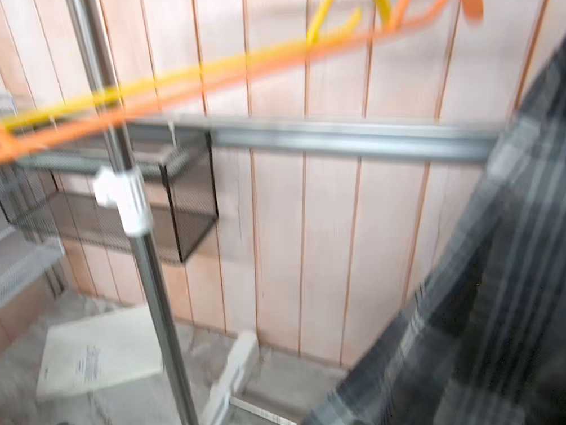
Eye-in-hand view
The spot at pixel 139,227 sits 0.311 meters from the camera.
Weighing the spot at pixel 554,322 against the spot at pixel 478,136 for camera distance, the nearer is the spot at pixel 554,322.
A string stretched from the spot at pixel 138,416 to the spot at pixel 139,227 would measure 0.398 meters.
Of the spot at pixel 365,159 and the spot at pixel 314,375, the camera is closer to the spot at pixel 365,159.
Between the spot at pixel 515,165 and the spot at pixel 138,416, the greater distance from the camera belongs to the spot at pixel 138,416.
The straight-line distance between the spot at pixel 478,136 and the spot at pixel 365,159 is 0.121 meters.
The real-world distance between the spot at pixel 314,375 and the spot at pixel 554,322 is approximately 0.427 meters.
